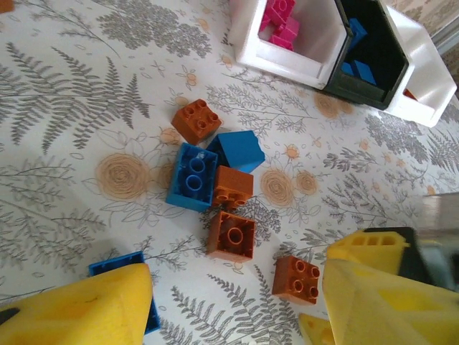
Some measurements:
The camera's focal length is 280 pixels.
Query: How far apart sideways are the gripper tips and the blue brick at column 128, row 258, and in what direction, in centimetres? Format: JSON Positive means right.
Result: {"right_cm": -6.8}
Query: How far to the left or right of where the gripper is pointing is the blue block at column 190, row 192, in centimetres? Format: JSON Count right as positive.
Result: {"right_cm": -3.4}
Query: Guess how far the blue block at column 190, row 192 is from the lens. Use centimetres. Format: JSON
Result: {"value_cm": 21.7}
